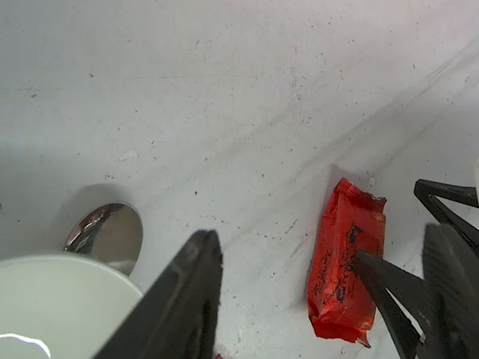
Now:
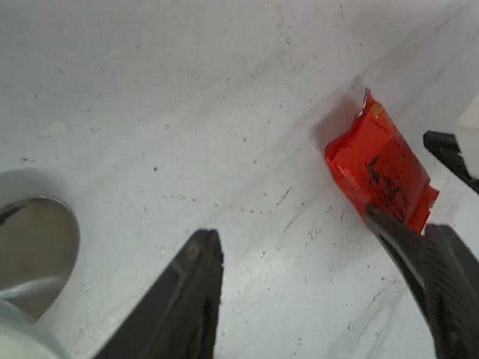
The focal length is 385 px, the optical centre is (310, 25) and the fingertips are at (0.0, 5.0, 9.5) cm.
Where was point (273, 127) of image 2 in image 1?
[285, 167]
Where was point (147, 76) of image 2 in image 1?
[194, 119]
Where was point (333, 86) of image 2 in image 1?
[333, 136]
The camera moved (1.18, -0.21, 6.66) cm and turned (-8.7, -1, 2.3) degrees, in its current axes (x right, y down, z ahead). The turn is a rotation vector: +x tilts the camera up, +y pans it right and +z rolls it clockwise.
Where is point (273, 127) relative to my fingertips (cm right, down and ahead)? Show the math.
In image 1: (285, 167)
Lens distortion: small
Without the rotation = (285, 167) rotated by (8.7, 1, -2.3) degrees = (297, 104)
Disparity in x = 297 - 273 = 24 px
Pixels from centre = 297 - 310 = -13 px
Depth = (focal length * move right - pixels from centre * move ahead) / disparity = (385 * 1.18 - (-13) * 6.66) / 24 = (454.3 - (-86.58)) / 24 = 540.88 / 24 = 22.5 cm
Right of the camera ≈ -2.2 cm
Down from the camera ≈ 5.6 cm
From the fingertips = (right, down, depth) - fingertips = (-2.2, 5.6, 22.5) - (0.0, 5.0, 9.5) = (-2.2, 0.6, 13.0) cm
Is that point where the fingertips would close? no
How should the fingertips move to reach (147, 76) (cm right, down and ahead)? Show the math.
In image 1: (194, 119)
Lens distortion: small
Without the rotation = (194, 119) rotated by (8.7, 1, -2.3) degrees = (207, 63)
Disparity in x = 207 - 147 = 60 px
Pixels from centre = 207 - 310 = -103 px
Depth = (focal length * move right - pixels from centre * move ahead) / disparity = (385 * 1.18 - (-103) * 6.66) / 60 = (454.3 - (-685.98)) / 60 = 1140.28 / 60 = 19.0 cm
Right of the camera = (x - centre x) * depth / focal length = (147 - 310) * 19.0 / 385 = -8.0 cm
Down from the camera = (y - centre y) * depth / focal length = (76 - 25) * 19.0 / 385 = 2.5 cm
From the fingertips = (right, down, depth) - fingertips = (-8.0, 2.5, 19.0) - (0.0, 5.0, 9.5) = (-8.0, -2.5, 9.5) cm
Is that point where the fingertips would close? no
